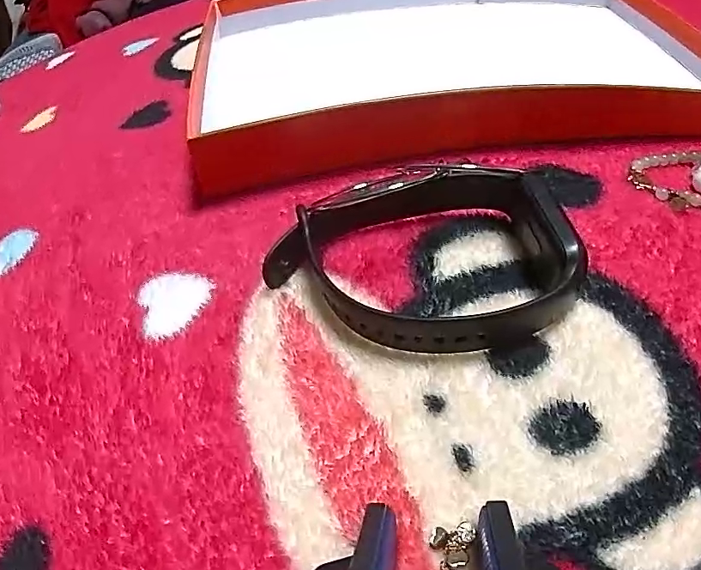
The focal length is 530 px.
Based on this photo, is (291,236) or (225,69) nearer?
(291,236)

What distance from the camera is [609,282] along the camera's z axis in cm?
16.2

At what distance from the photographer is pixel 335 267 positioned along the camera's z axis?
0.180m

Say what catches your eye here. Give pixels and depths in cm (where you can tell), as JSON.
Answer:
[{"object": "orange box", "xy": [480, 124], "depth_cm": 20.9}, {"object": "black watch band", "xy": [438, 334]}]

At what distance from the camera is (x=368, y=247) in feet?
0.606

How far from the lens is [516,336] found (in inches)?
5.83

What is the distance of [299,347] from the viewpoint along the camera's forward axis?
0.160m

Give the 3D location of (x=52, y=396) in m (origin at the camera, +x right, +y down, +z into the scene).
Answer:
(-0.106, 0.033, 0.162)

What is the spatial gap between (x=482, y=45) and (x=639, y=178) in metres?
0.139

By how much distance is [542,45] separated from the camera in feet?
0.957

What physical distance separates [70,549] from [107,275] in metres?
0.107

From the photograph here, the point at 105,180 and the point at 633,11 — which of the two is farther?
the point at 633,11

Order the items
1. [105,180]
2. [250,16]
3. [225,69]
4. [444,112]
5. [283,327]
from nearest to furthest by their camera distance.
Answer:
[283,327]
[444,112]
[105,180]
[225,69]
[250,16]

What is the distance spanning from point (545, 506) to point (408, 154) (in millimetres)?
151

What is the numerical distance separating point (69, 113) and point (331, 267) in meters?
0.266

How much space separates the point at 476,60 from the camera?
27.8cm

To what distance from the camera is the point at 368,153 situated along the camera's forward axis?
21.3 centimetres

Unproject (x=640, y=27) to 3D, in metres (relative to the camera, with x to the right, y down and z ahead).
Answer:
(0.201, -0.204, 0.318)
